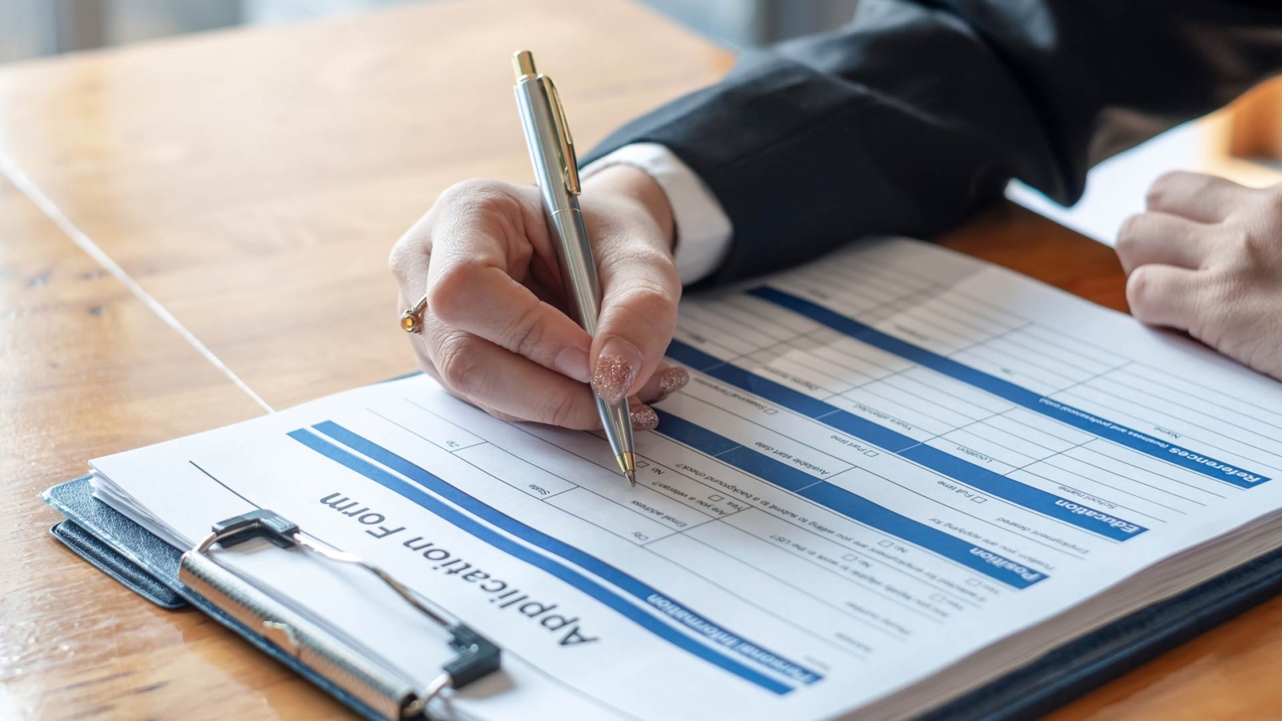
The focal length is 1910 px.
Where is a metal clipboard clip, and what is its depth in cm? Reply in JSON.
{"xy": [317, 638], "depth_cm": 47.8}
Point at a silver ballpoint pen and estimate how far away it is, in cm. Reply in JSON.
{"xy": [570, 227], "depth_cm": 58.9}
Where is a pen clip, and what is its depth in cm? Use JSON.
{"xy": [563, 138], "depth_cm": 59.4}
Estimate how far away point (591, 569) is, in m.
0.503
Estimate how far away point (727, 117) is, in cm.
69.7
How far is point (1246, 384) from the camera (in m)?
0.598
